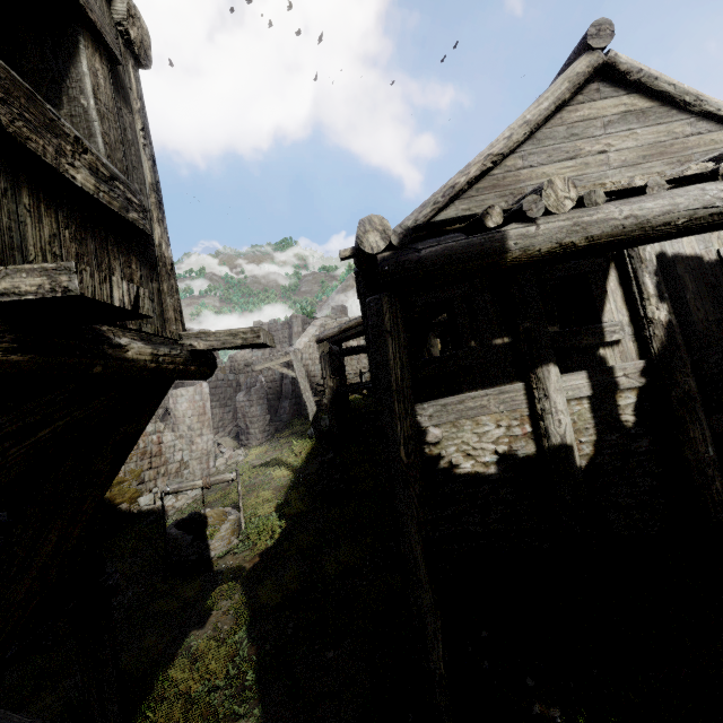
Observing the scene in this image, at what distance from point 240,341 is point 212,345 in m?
0.20

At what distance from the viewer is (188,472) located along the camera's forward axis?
17.0m

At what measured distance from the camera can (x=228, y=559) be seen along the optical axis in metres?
9.55

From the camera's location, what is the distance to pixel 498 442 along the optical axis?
6.08 metres

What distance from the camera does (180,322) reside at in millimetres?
2842

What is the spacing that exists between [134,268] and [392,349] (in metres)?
2.52

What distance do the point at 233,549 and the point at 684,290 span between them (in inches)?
465

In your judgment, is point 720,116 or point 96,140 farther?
point 720,116

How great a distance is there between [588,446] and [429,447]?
260 cm

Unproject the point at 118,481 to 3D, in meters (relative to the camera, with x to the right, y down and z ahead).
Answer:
(-9.31, 4.60, 13.82)

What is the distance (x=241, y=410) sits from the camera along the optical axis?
71.3ft

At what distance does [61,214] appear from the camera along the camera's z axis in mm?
1822

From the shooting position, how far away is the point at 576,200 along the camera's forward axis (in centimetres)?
444

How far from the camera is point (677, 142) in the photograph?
6.41 metres

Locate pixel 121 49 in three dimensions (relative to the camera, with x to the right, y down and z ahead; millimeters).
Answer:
(-1846, -2401, 2779)

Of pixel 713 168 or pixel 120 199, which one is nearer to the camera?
pixel 120 199

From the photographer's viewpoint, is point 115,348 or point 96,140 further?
point 96,140

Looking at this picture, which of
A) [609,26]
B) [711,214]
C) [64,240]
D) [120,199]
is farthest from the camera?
[609,26]

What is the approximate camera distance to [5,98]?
147 centimetres

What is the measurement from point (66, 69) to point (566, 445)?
689 cm

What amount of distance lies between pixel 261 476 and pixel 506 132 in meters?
14.5

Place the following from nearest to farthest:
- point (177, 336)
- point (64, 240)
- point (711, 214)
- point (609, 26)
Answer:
point (64, 240), point (177, 336), point (711, 214), point (609, 26)

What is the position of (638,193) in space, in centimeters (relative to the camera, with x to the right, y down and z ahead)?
(341, -206, 444)
